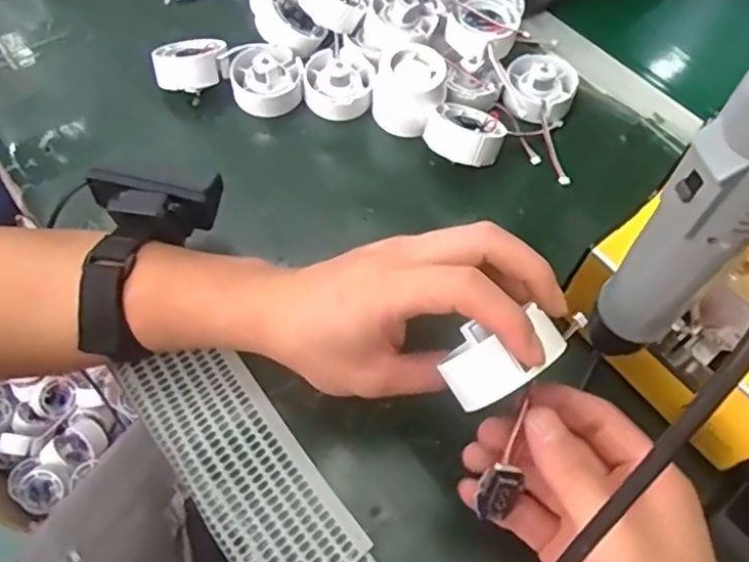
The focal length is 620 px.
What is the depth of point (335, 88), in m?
0.470
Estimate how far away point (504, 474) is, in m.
0.272
